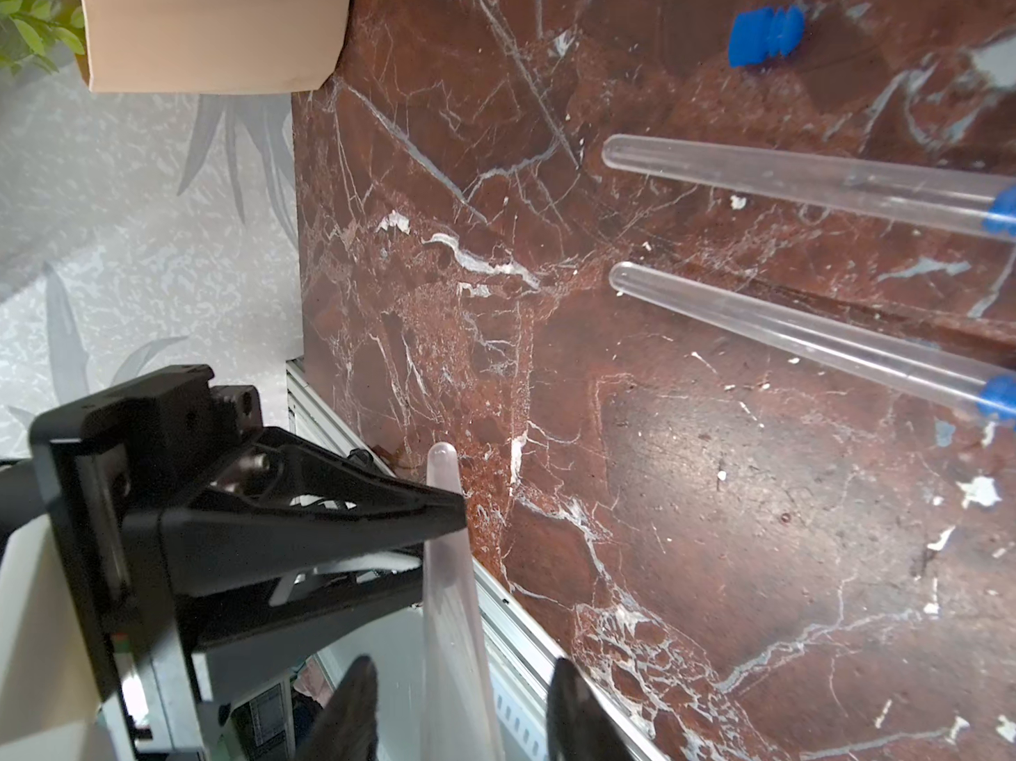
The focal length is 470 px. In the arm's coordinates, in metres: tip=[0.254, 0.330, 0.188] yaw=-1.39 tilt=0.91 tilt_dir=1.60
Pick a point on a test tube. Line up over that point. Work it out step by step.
Test tube: at (957, 374)
Spot straight below the gripper: (462, 675)
Gap right in the picture ≈ 0.040 m
Gap up in the picture ≈ 0.039 m
Picture right, in the arm's axes = (cos(yaw), sin(yaw)) = (cos(-1.39), sin(-1.39)) = (0.180, -0.984)
Picture up, in the arm's axes = (-sin(yaw), cos(yaw)) = (0.984, 0.180)
Move = gap right × picture right + gap up × picture up = 0.040 × (0.180, -0.984) + 0.039 × (0.984, 0.180) = (0.046, -0.032) m
Goal = tip + move = (0.254, 0.330) + (0.046, -0.032) = (0.300, 0.298) m
Distance to move = √(0.046² + (-0.032)²) = 0.056 m
Lined up before moving (within 0.02 m)? 0.056 ≥ 0.02, so no
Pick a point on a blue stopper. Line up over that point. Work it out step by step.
Blue stopper: at (768, 30)
Spot straight below the gripper: (462, 675)
Gap right in the picture ≈ -0.034 m, after correcting for the viewing angle (in raw pixels, the point is right of the landing spot)
Gap up in the picture ≈ 0.142 m
Picture right, in the arm's axes = (cos(yaw), sin(yaw)) = (cos(-1.39), sin(-1.39)) = (0.180, -0.984)
Picture up, in the arm's axes = (-sin(yaw), cos(yaw)) = (0.984, 0.180)
Move = gap right × picture right + gap up × picture up = -0.034 × (0.180, -0.984) + 0.142 × (0.984, 0.180) = (0.134, 0.059) m
Goal = tip + move = (0.254, 0.330) + (0.134, 0.059) = (0.388, 0.389) m
Distance to move = √(0.134² + 0.059²) = 0.146 m
Lined up before moving (within 0.02 m)? 0.146 ≥ 0.02, so no
